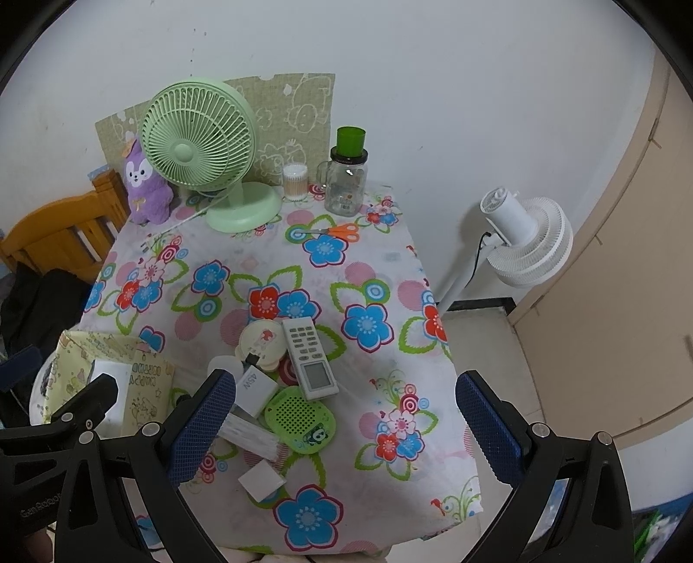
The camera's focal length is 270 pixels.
Prompt: The surface at (383, 357) closer than 500 millimeters to the lens?
Response: Yes

Prompt: What's the camera depth reading for the surface at (278, 247) (mm)? Tell me briefly.
Response: Roughly 492 millimeters.

Prompt: Compared with the surface at (485, 250), is the surface at (237, 202) closer to the camera?
Response: Yes

Prompt: So how far away from us is the surface at (552, 186) in this picture (mm)? Answer in a sentence.
Response: I'd estimate 666 millimeters.

Prompt: distance from camera to the surface at (369, 158) (mm)? Tell me briefly.
Response: 593 millimeters from the camera.

Prompt: How far away does the surface at (466, 215) sit from the point where this was shot (mm)? Tell me briefly.
Response: Roughly 771 millimeters from the viewpoint.

